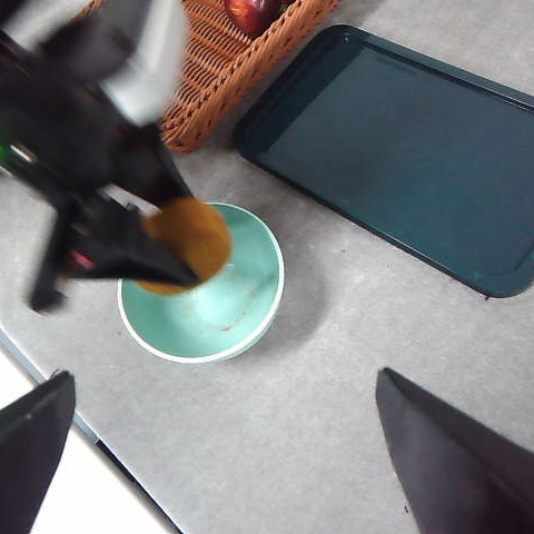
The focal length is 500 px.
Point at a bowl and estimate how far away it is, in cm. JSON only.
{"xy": [213, 322], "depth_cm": 38.9}
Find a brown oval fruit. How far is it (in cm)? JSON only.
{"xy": [190, 228], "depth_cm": 28.3}
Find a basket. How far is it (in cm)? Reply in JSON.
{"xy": [225, 78], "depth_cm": 40.7}
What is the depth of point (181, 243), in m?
0.282
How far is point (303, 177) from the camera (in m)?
0.418
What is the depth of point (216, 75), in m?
0.482
